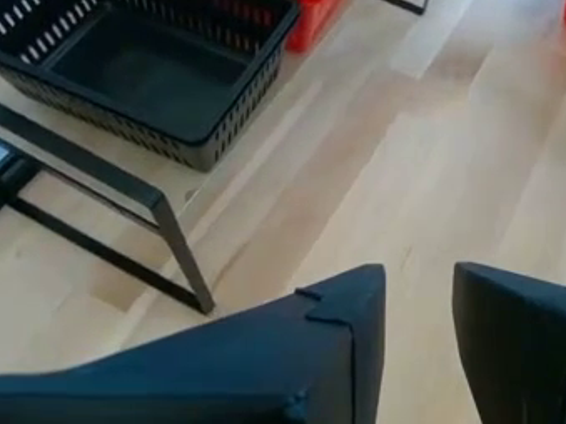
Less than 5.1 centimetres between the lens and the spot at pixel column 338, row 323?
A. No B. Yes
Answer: A
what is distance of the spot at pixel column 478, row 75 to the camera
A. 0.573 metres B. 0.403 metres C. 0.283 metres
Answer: A
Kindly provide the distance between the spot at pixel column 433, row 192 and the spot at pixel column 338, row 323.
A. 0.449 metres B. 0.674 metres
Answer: A
